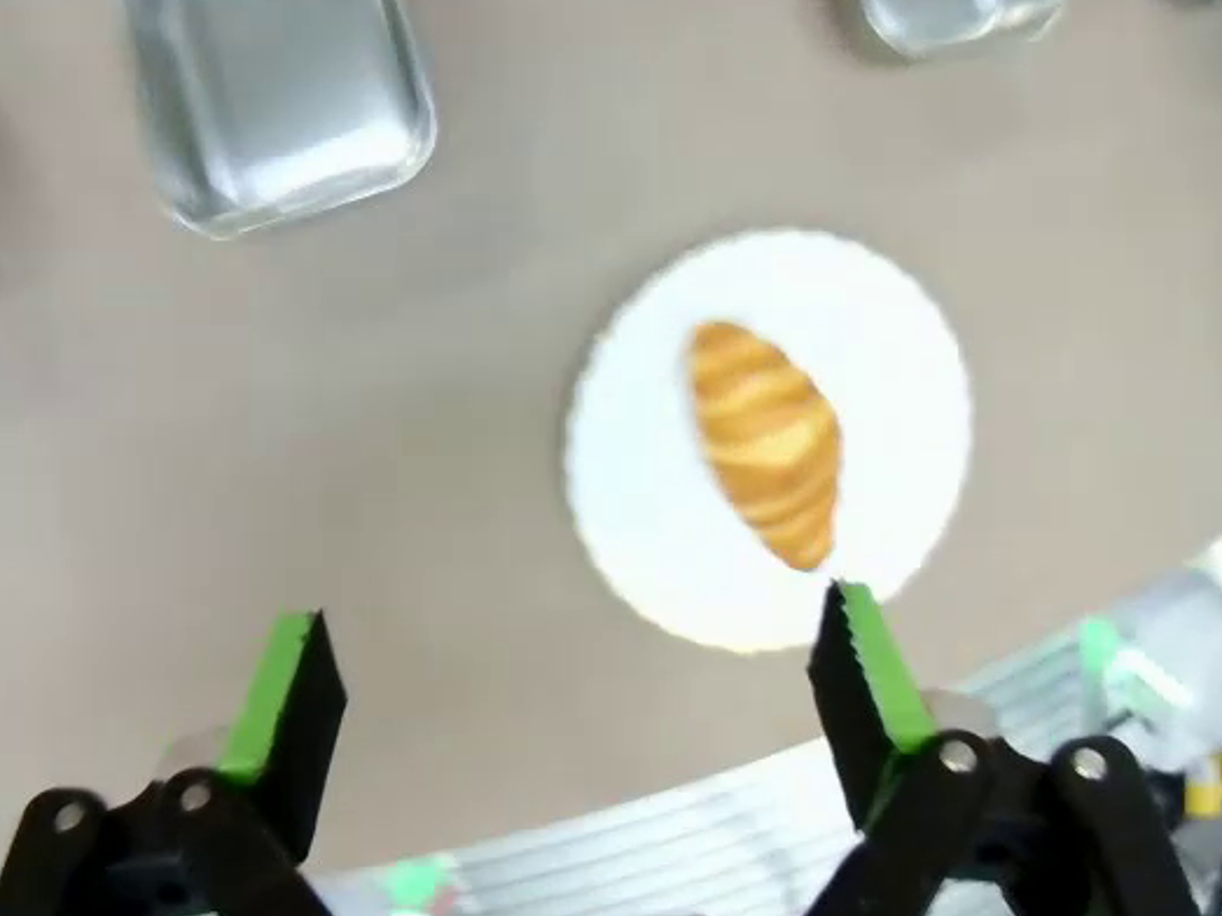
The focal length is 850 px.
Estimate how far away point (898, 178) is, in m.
0.419
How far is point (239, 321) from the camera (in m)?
0.416
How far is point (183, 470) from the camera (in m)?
0.425
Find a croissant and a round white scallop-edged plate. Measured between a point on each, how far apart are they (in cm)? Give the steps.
Croissant: pixel (772, 433), depth: about 39.1 cm
Round white scallop-edged plate: pixel (662, 533), depth: about 43.2 cm
Gap across the image: about 7.1 cm
Depth gap = 43.2 - 39.1 = 4.1 cm
Total distance = sqrt(gap across the image^2 + depth gap^2) = sqrt(7.1^2 + 4.1^2) = 8.2 cm
